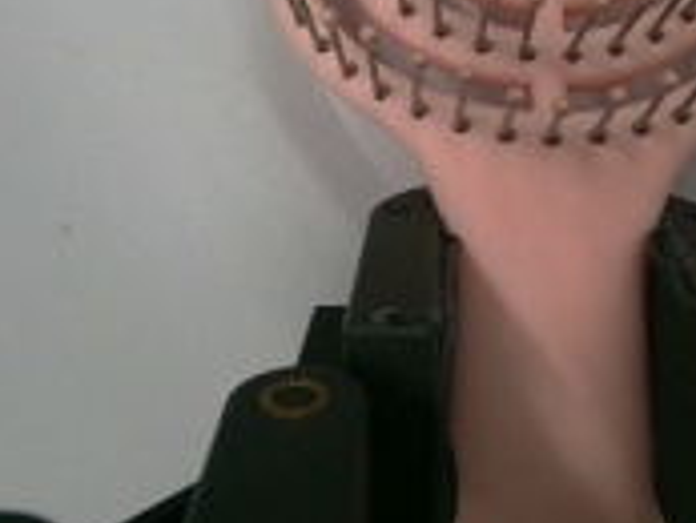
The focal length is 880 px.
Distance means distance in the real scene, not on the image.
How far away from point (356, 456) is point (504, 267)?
0.96 inches

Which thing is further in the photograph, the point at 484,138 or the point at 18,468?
the point at 18,468

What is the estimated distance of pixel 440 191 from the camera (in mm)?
81

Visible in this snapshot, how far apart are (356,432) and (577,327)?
2.4 centimetres

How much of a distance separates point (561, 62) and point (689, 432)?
0.035 meters

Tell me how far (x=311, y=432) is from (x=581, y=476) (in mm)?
26

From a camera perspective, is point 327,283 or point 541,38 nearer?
point 541,38

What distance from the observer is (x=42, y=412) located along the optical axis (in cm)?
11.8

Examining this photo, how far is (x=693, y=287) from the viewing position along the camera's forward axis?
7.4 centimetres

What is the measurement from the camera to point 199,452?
0.115m

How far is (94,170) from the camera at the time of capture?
12.1 centimetres

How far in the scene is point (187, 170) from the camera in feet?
0.389

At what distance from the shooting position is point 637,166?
0.260 feet

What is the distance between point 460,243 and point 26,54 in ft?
0.245

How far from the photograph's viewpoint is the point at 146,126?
12.0cm

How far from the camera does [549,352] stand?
0.077 metres

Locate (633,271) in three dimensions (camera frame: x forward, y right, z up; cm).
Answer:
(8.0, 2.7, -0.1)

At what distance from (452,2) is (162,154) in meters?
0.051

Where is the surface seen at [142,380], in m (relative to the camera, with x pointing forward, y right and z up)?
(0.117, -0.026, -0.015)

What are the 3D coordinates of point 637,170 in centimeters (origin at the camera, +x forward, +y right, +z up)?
(7.9, 2.7, 0.8)

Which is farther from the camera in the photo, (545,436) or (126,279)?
(126,279)
